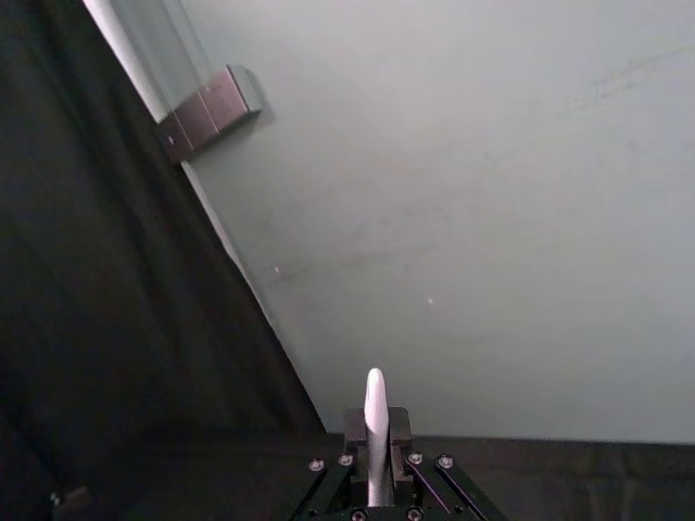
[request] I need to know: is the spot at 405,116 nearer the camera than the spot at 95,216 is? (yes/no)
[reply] Yes.
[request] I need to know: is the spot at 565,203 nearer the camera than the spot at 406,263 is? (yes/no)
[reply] Yes.
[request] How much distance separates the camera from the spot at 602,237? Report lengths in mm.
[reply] 597 mm.
